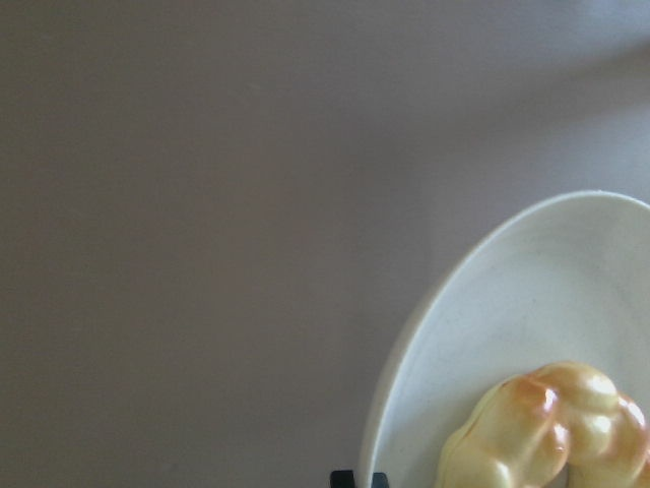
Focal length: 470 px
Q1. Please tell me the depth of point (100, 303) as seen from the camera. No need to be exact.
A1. about 0.19 meters

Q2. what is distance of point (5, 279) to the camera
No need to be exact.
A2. about 0.18 meters

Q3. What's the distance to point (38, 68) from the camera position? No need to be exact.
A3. about 0.18 meters

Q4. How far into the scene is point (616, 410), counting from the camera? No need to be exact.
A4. about 0.19 meters

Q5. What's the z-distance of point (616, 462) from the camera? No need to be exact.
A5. about 0.18 meters

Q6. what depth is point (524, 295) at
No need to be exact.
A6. about 0.19 meters

